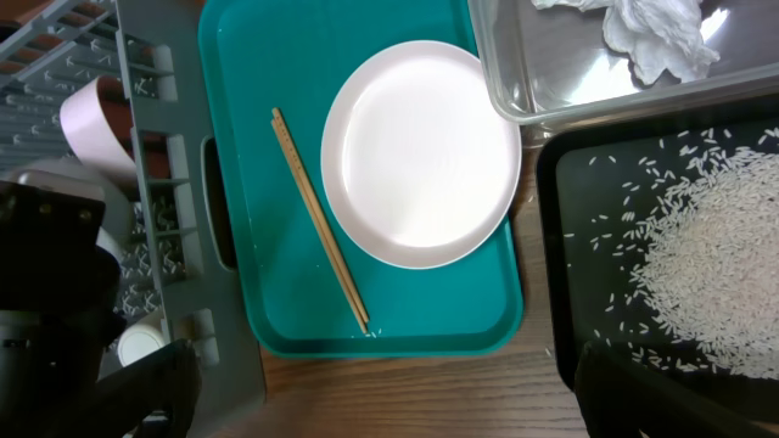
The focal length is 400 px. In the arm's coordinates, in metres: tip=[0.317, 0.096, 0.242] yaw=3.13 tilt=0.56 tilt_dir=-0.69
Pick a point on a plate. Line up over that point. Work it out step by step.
Plate: at (419, 153)
Spot straight below the gripper: (523, 237)
Offset right in the image ≈ -0.089 m
Offset up in the image ≈ 0.068 m
Image right, in the arm's axes = (cos(yaw), sin(yaw)) = (cos(3.13), sin(3.13)) = (-1.000, 0.012)
Image up, in the arm's axes = (-sin(yaw), cos(yaw)) = (-0.012, -1.000)
Move = offset right × image right + offset up × image up = -0.089 × (-1.000, 0.012) + 0.068 × (-0.012, -1.000) = (0.088, -0.069) m
Target = tip + move = (0.317, 0.096) + (0.088, -0.069) = (0.405, 0.027) m
Distance to move = √(0.088² + (-0.069)²) = 0.112 m
Lined up to begin with (within 0.02 m)? 0.112 ≥ 0.02, so no
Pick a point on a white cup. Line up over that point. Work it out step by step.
White cup: at (139, 343)
Spot straight below the gripper: (523, 237)
Offset right in the image ≈ -0.347 m
Offset up in the image ≈ -0.118 m
Image right, in the arm's axes = (cos(yaw), sin(yaw)) = (cos(3.13), sin(3.13)) = (-1.000, 0.012)
Image up, in the arm's axes = (-sin(yaw), cos(yaw)) = (-0.012, -1.000)
Move = offset right × image right + offset up × image up = -0.347 × (-1.000, 0.012) + (-0.118) × (-0.012, -1.000) = (0.348, 0.114) m
Target = tip + move = (0.317, 0.096) + (0.348, 0.114) = (0.665, 0.210) m
Distance to move = √(0.348² + 0.114²) = 0.366 m
Lined up to begin with (within 0.02 m)? 0.366 ≥ 0.02, so no
